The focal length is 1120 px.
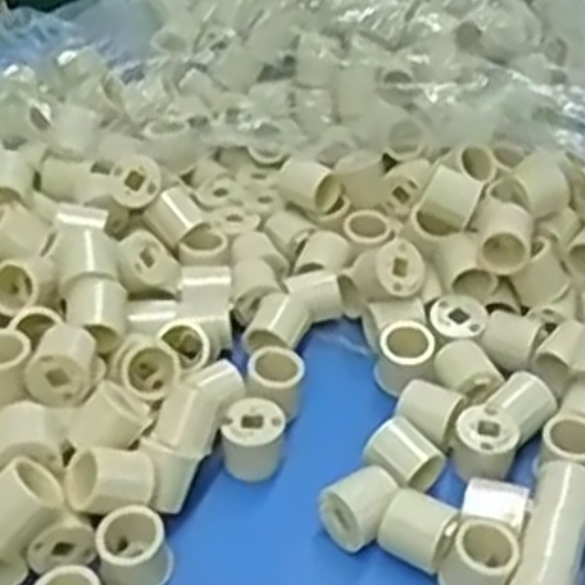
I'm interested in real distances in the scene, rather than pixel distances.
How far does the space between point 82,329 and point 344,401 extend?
9.3 cm

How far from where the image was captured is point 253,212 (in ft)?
1.475

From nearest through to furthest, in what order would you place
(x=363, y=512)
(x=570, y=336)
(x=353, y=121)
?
(x=363, y=512), (x=570, y=336), (x=353, y=121)

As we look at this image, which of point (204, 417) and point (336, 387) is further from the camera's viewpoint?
point (336, 387)

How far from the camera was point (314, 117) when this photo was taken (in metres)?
0.490

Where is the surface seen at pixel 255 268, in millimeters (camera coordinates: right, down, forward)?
(-14, -9, 423)

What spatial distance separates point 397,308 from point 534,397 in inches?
2.36

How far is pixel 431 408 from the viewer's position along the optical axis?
365mm

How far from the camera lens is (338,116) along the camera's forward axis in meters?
0.486

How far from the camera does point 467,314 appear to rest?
0.399m

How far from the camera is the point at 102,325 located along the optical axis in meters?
0.376

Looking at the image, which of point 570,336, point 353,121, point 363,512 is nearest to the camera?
point 363,512

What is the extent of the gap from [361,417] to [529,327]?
0.225 ft

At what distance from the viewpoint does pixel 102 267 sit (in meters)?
0.388

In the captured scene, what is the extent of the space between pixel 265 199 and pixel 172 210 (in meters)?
0.043

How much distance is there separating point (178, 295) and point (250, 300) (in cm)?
2.6

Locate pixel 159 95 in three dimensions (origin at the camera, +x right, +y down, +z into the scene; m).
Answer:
(-0.055, -0.082, 0.467)

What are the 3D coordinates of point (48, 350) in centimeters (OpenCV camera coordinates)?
(-7.6, 1.8, 35.8)

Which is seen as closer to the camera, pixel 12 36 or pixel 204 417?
pixel 204 417

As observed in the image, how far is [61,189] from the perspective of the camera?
450 millimetres

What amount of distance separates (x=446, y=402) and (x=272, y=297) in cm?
8.0

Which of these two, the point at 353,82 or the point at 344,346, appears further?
the point at 353,82

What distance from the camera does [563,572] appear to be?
0.317 metres
